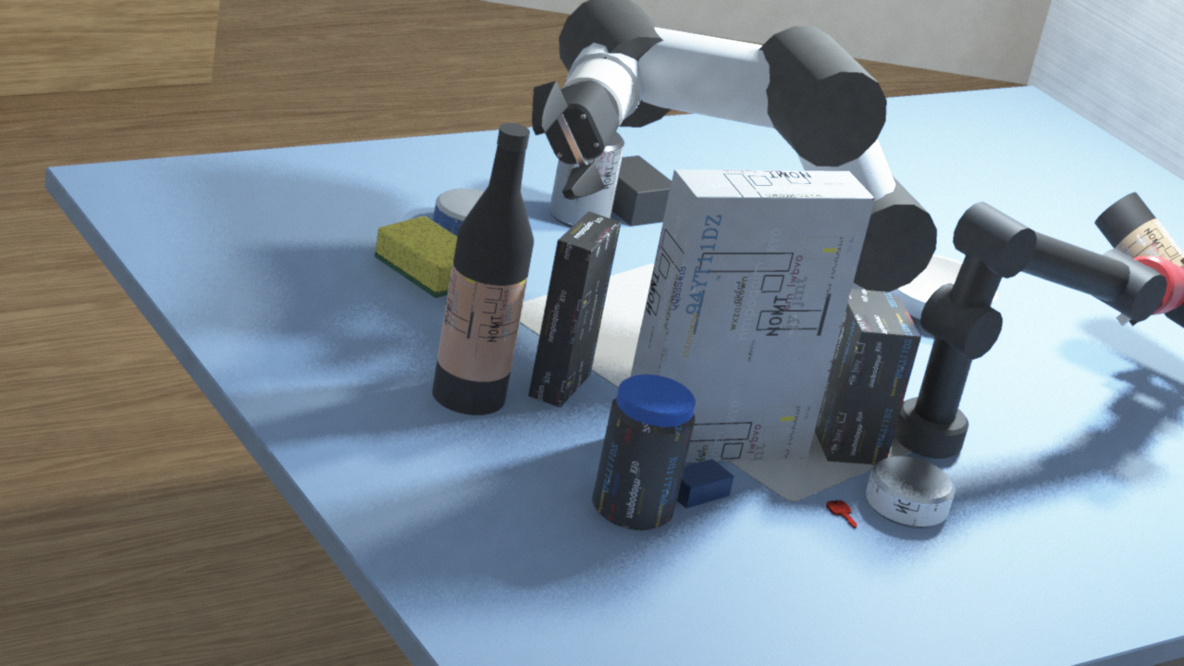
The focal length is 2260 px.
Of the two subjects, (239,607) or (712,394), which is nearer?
(712,394)

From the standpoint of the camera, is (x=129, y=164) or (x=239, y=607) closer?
(x=129, y=164)

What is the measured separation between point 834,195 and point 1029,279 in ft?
2.321

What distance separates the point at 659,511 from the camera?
2.142 metres

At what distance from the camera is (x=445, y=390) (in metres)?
2.280

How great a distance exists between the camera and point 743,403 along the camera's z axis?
2.257 metres

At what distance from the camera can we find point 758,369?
2241 millimetres

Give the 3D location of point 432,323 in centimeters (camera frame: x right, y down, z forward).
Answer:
(-17.2, -1.0, 243.7)

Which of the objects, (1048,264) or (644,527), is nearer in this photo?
(644,527)

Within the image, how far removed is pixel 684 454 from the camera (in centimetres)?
212.9

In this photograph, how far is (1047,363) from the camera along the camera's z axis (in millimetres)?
2609

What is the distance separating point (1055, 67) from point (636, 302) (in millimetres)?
1091

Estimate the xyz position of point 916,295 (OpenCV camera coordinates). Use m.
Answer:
(0.387, -0.045, 2.696)

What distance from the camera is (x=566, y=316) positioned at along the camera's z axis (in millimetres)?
2280

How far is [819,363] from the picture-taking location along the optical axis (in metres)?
2.263

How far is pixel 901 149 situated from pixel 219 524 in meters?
1.105

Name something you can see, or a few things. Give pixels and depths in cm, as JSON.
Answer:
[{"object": "block", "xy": [704, 484], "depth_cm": 219.8}]

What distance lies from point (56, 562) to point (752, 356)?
1279 mm
